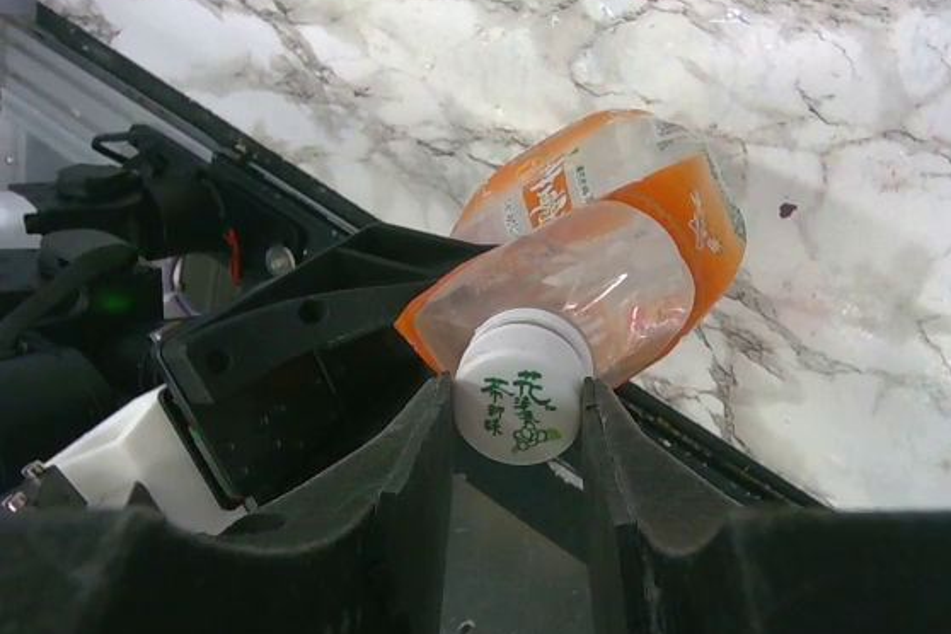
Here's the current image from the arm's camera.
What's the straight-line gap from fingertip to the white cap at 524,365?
0.009 m

